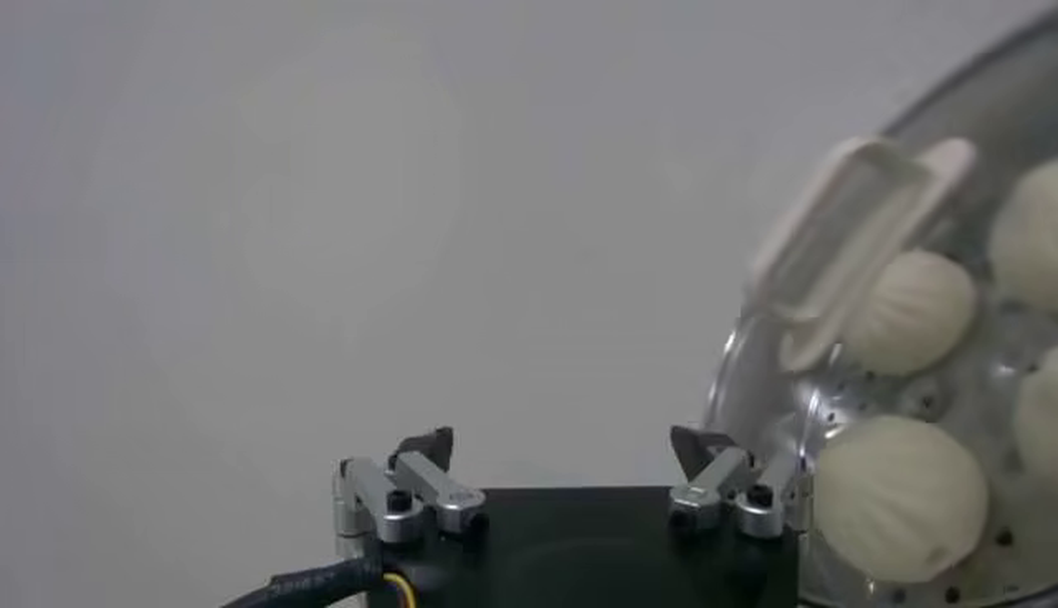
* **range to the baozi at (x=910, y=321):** 29.3cm
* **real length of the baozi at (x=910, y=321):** 7.1cm
